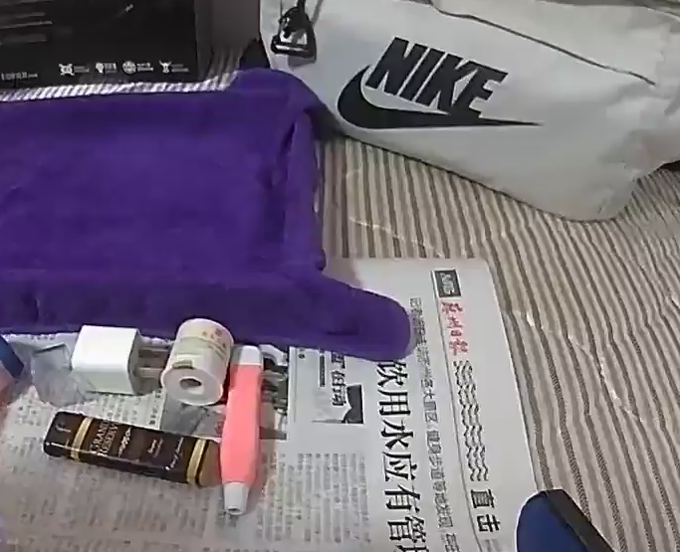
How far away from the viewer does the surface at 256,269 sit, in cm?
roughly 35.0cm
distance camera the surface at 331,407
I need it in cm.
roughly 29.1cm
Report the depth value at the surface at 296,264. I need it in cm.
roughly 30.6cm
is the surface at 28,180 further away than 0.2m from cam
yes
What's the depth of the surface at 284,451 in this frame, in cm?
roughly 27.1cm
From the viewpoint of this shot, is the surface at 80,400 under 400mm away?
yes
